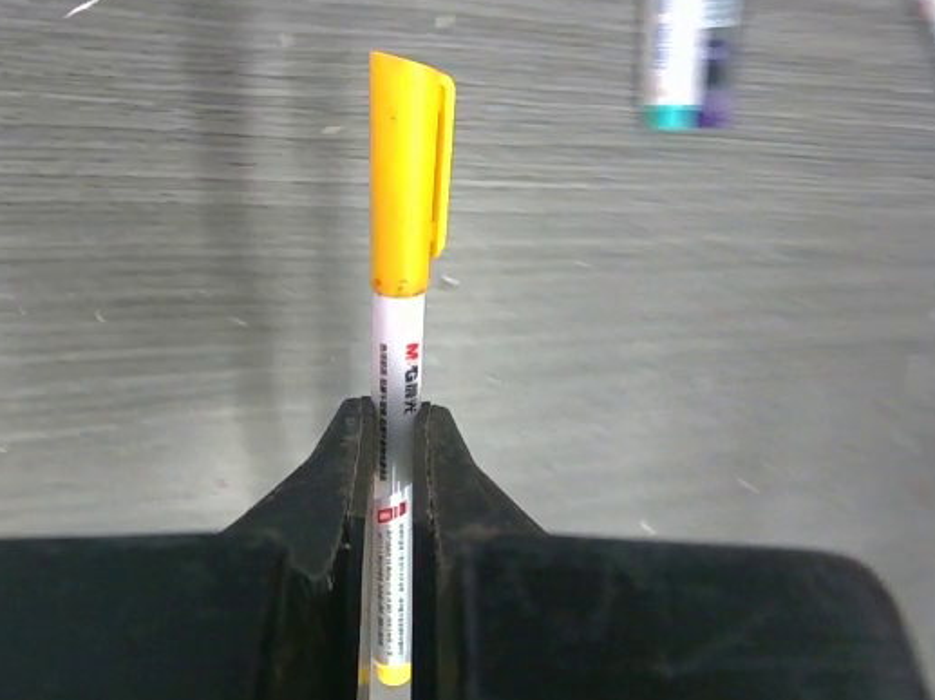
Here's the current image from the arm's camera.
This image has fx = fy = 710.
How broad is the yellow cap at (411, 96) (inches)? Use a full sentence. The span of the yellow cap at (411, 96) from edge to edge is 0.5 inches.
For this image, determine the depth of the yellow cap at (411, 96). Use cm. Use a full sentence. In camera coordinates, the yellow cap at (411, 96) has a depth of 11.5 centimetres.
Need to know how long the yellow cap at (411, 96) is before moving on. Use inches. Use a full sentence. The longest visible dimension of the yellow cap at (411, 96) is 1.5 inches.
